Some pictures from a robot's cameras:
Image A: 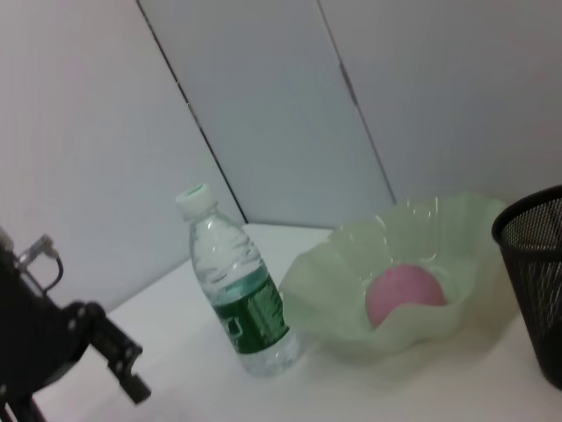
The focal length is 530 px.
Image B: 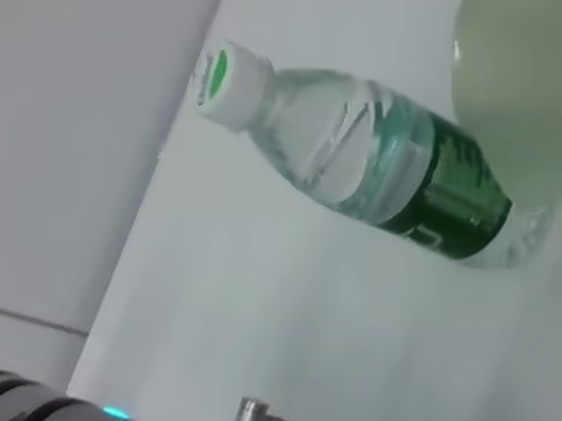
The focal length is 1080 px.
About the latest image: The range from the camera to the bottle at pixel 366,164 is 45 cm.
